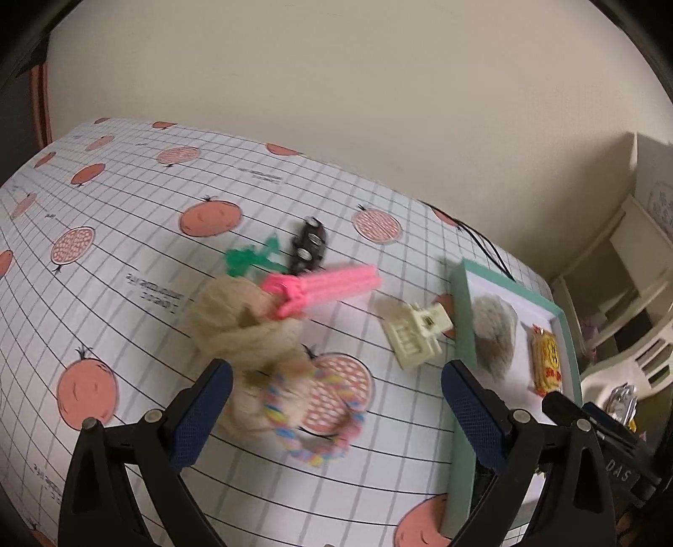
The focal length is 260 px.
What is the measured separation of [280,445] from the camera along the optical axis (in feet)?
0.489

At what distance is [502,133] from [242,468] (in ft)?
1.772

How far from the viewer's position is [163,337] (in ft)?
0.544

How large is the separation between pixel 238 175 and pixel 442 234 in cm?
29.8

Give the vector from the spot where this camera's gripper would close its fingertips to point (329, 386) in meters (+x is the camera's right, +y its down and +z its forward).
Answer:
(-0.005, 0.037, 0.053)

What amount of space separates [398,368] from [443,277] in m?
0.142

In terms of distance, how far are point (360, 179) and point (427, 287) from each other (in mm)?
204

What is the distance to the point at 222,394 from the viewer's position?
9.3 cm

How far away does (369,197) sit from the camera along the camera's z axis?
350 mm

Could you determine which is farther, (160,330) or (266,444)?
(160,330)

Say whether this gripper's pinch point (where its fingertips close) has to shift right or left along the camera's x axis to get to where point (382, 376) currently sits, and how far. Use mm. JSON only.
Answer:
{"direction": "right", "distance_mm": 38}

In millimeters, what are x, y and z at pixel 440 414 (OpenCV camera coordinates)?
(90, 107, 192)

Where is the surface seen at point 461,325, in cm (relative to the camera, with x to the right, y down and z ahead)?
(12.7, 3.6, 23.8)

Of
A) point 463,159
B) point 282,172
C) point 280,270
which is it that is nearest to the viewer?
point 280,270

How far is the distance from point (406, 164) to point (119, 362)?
0.488 meters

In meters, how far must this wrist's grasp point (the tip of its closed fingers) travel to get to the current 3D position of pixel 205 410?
0.071

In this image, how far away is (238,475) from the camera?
12.8cm

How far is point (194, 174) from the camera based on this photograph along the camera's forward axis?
287 mm

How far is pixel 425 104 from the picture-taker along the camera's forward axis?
0.322 metres

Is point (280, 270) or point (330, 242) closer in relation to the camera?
point (280, 270)

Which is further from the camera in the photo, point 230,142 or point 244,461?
point 230,142

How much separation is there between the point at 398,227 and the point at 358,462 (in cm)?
27.5

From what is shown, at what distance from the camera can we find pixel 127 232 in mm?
207

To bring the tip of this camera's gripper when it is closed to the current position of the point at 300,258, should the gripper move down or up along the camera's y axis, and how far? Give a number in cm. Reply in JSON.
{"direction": "up", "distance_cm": 6.0}

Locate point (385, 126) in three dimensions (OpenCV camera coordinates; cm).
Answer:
(8.5, -27.8, 37.1)

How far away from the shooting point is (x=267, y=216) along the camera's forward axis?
272mm

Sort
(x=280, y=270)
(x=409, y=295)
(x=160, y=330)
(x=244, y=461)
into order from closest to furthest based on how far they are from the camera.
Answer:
1. (x=244, y=461)
2. (x=160, y=330)
3. (x=280, y=270)
4. (x=409, y=295)
